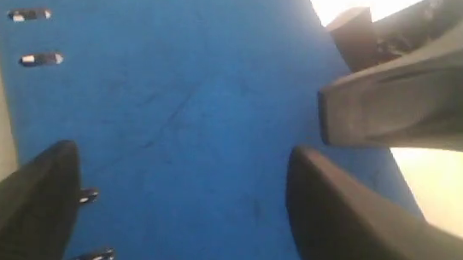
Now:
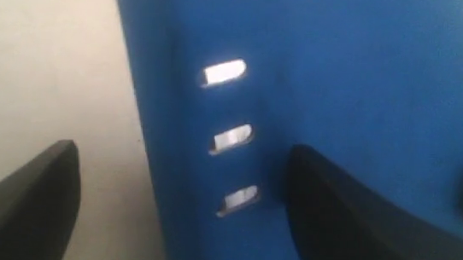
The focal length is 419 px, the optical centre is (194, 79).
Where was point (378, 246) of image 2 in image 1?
on the gripper
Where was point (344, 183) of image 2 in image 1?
on the gripper
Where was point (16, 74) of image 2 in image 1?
out of view
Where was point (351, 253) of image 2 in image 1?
on the gripper
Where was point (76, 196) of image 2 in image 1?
on the gripper
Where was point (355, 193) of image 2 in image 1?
on the gripper
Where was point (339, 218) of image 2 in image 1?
on the gripper
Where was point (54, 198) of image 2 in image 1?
on the gripper
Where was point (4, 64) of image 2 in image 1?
out of view
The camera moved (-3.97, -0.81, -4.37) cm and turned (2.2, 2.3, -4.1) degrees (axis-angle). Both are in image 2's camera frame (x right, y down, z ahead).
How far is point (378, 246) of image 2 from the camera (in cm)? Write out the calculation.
Same point in image 1: it moves with the camera, so can't triangulate
Depth ≈ 7.3 cm
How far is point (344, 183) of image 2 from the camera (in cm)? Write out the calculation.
Same point in image 1: it moves with the camera, so can't triangulate
Depth ≈ 9.6 cm
